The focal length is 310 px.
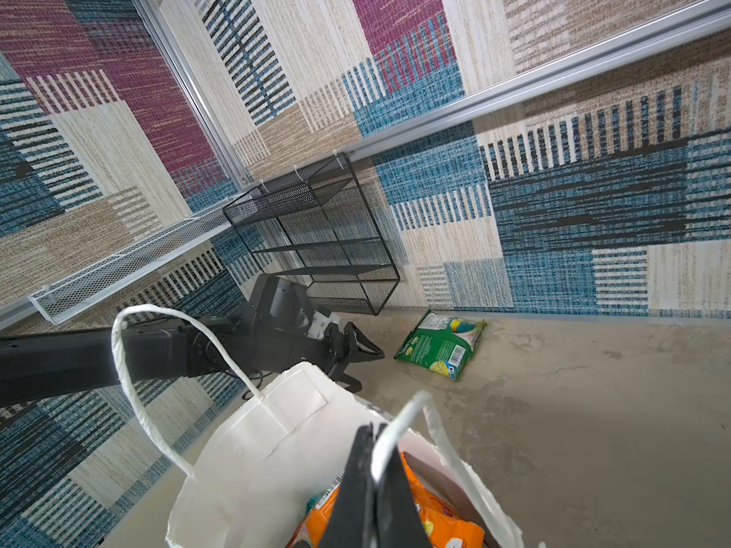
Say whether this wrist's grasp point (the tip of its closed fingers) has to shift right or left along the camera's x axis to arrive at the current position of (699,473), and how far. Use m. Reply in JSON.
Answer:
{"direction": "right", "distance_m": 0.346}

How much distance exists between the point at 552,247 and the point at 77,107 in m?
0.955

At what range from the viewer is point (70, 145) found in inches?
24.44

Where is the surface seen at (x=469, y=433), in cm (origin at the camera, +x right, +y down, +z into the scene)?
(15.2, 21.8, 44.9)

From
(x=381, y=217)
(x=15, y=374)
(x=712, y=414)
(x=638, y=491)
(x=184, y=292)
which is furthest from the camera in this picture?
(x=184, y=292)

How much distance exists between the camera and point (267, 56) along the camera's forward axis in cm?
63.1

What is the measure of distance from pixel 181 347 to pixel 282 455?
17.0 cm

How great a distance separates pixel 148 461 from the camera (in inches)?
27.69

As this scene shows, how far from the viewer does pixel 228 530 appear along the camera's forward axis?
241 millimetres

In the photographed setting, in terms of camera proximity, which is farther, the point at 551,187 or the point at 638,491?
the point at 551,187

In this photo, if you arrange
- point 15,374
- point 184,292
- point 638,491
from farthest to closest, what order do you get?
point 184,292 > point 638,491 > point 15,374

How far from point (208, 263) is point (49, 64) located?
455 mm

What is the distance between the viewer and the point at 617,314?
1.754 feet

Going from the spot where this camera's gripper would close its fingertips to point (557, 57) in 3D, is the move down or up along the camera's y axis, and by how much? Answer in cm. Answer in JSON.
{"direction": "up", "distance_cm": 32.0}

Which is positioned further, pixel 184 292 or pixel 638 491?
pixel 184 292

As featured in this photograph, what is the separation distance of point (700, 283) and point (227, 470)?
2.162 ft

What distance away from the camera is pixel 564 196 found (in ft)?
1.608

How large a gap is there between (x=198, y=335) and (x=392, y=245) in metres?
0.470

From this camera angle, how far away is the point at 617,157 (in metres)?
0.428

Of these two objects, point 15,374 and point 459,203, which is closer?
point 15,374

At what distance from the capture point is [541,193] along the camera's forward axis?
1.662 feet

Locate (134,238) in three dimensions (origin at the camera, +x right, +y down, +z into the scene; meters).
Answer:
(-0.515, -0.075, 0.698)

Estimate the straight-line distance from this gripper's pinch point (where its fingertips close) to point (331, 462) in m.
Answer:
0.239

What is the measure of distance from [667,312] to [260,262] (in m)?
0.914

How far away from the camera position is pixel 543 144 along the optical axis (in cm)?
46.8

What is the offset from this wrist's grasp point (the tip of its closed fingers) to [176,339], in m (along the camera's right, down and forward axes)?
(-0.214, 0.019, 0.257)

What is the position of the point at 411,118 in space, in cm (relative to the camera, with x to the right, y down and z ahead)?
(7.8, -24.3, 51.2)
